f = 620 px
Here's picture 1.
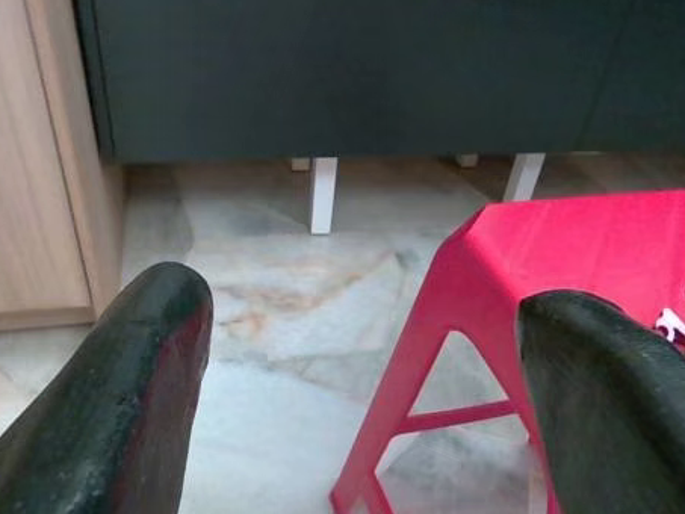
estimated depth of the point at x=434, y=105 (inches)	38.1
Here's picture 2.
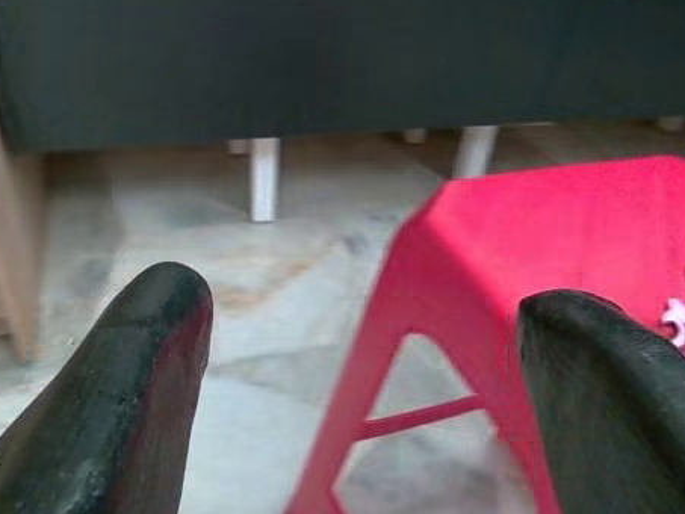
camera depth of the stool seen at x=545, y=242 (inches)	14.4
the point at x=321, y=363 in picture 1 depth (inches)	36.8
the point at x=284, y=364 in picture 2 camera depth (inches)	33.6
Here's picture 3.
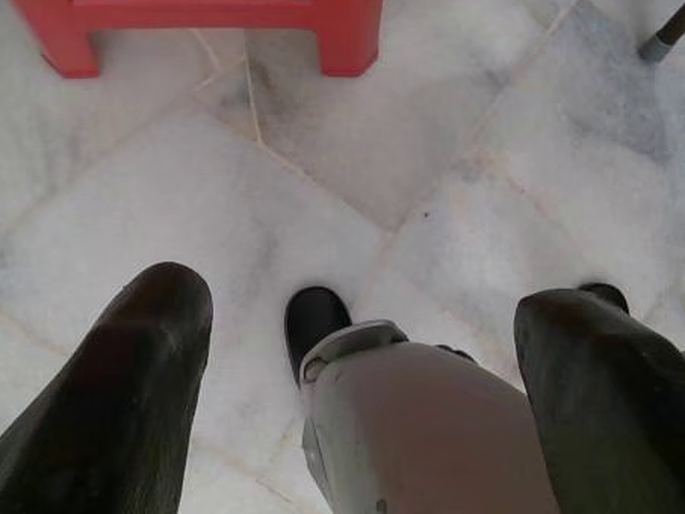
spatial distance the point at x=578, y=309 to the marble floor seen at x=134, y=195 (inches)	23.3
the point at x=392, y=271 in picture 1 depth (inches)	44.6
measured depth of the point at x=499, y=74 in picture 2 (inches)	37.3
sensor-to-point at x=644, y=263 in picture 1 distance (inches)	17.4
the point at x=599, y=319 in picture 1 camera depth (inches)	3.4
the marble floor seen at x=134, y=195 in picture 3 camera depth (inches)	24.5
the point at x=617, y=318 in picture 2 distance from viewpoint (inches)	3.3
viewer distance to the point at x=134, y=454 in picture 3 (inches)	2.4
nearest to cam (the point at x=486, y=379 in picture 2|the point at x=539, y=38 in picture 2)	point at x=486, y=379 in picture 2
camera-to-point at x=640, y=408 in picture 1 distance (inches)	2.7
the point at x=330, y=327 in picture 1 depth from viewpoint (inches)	39.3
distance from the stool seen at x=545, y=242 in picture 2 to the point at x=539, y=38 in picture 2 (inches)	26.3
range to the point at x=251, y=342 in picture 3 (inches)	24.7
